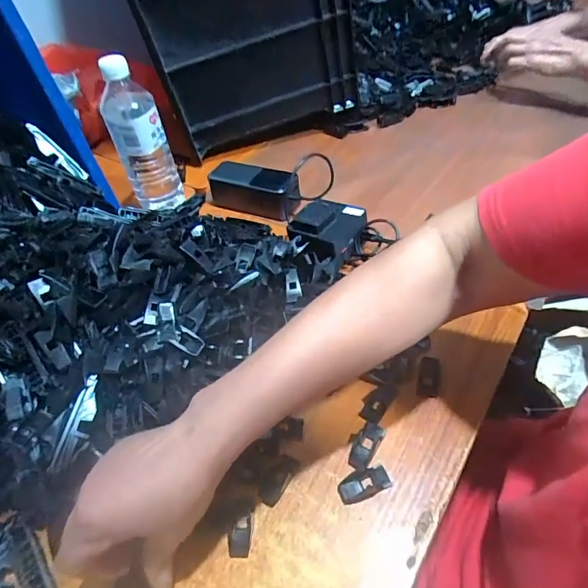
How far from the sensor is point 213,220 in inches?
22.02

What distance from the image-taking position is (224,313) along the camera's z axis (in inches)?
16.64

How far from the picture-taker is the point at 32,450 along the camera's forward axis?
33.4 cm

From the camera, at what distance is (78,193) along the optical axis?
0.48 meters

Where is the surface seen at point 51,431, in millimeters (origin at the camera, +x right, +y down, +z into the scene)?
(-198, 112, 340)

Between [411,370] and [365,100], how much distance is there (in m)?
0.57

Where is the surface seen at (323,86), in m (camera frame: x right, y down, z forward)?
(0.050, -0.354, 0.711)

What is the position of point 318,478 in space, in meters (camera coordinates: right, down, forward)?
(0.021, 0.155, 0.350)

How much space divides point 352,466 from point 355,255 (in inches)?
9.92

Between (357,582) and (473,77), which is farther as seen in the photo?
(473,77)

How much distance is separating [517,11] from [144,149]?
1.14 metres

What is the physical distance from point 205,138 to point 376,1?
65.7 cm

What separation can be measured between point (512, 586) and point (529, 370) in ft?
1.00

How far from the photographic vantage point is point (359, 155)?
0.70 metres

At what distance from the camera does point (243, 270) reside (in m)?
0.47

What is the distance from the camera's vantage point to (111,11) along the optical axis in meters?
0.91

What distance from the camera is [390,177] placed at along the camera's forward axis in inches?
26.13

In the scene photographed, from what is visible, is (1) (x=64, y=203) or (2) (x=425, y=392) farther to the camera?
(1) (x=64, y=203)

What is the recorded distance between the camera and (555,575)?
0.24 meters

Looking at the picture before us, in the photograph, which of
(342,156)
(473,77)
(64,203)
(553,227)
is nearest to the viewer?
(553,227)

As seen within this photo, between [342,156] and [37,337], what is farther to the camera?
[342,156]

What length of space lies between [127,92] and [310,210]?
299 mm

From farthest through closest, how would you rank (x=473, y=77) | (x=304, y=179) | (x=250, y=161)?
(x=473, y=77) → (x=250, y=161) → (x=304, y=179)
